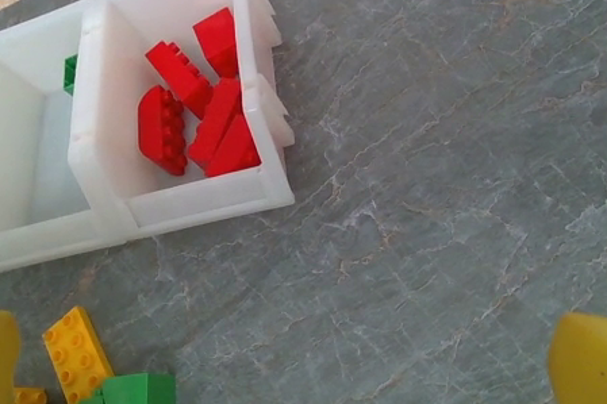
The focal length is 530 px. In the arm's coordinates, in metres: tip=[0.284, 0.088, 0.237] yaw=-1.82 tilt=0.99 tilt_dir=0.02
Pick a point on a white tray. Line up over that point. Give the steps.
White tray: at (184, 206)
Spot straight below the gripper: (443, 391)
Offset right in the picture ≈ -0.140 m
Offset up in the picture ≈ 0.107 m
Picture right, in the arm's axes = (cos(yaw), sin(yaw)) = (cos(-1.82), sin(-1.82)) = (-0.247, -0.969)
Picture up, in the arm's axes = (-sin(yaw), cos(yaw)) = (0.969, -0.247)
Move = offset right × picture right + offset up × picture up = -0.140 × (-0.247, -0.969) + 0.107 × (0.969, -0.247) = (0.138, 0.109) m
New position = tip + move = (0.284, 0.088) + (0.138, 0.109) = (0.422, 0.197) m
Distance to move = √(0.138² + 0.109²) = 0.176 m
Lined up before moving (within 0.02 m)? 0.176 ≥ 0.02, so no
